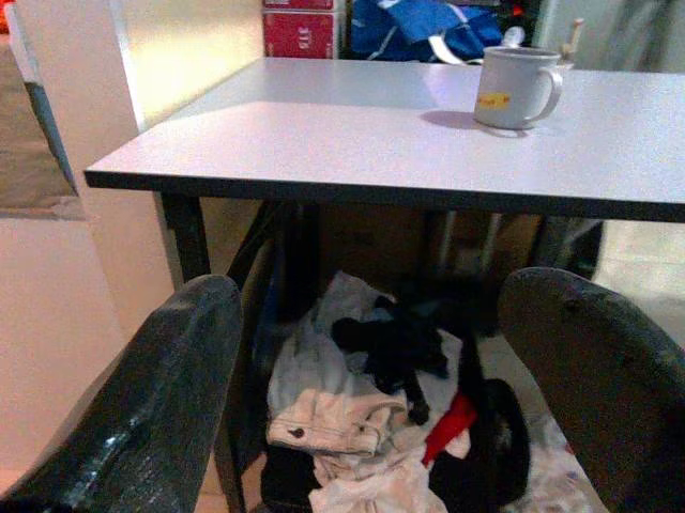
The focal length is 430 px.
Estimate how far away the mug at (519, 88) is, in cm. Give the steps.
Physical span ≈ 8.8 cm
Opposite edges: (479, 81), (559, 95)
Span in pixels = sqrt((559 - 479)^2 + (95 - 81)^2) = 81 px
Depth = focal length * physical span / span in pixels = 430 * 8.8 / 81 = 46.7 cm
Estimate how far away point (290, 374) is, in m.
0.736
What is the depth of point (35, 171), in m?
0.501
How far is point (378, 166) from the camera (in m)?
0.379
